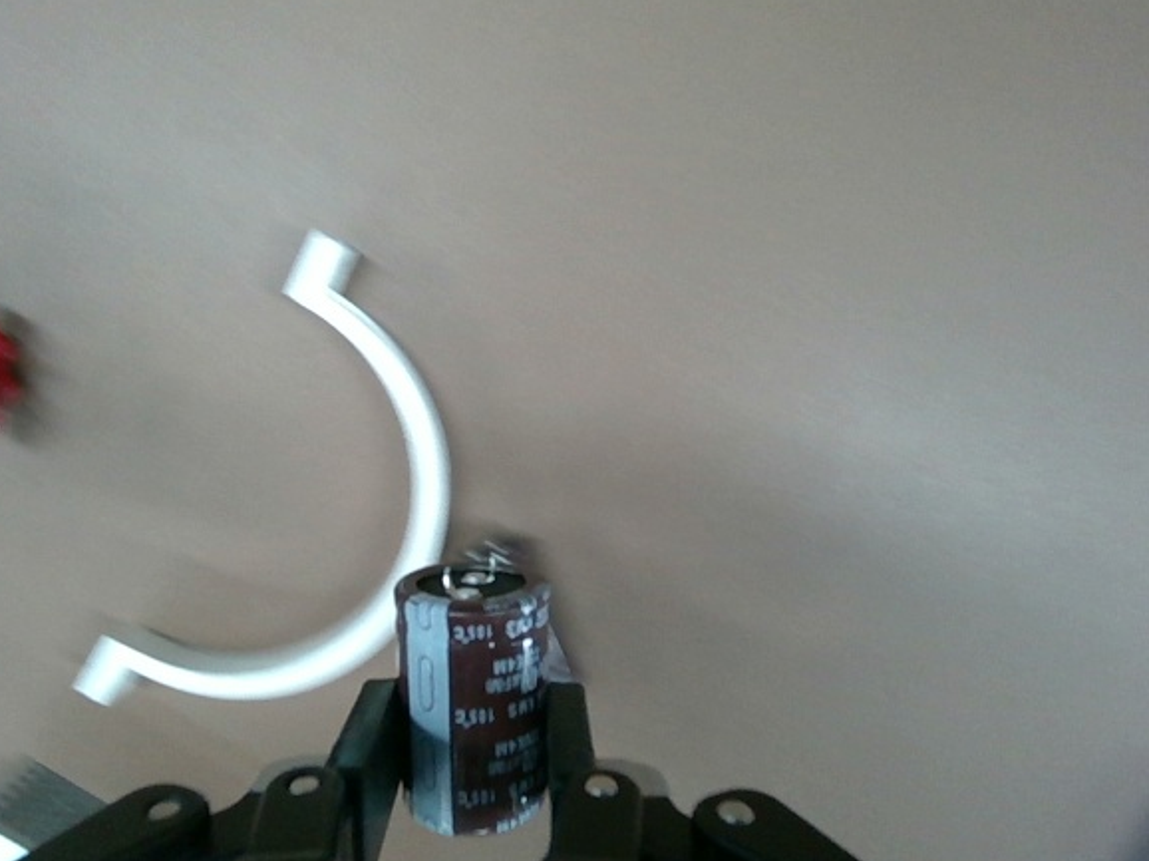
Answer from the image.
the electrolytic capacitor longest visible dimension: 51 mm.
object width the electrolytic capacitor: 27 mm.
farther from lens, the electrolytic capacitor or the bracket: The bracket.
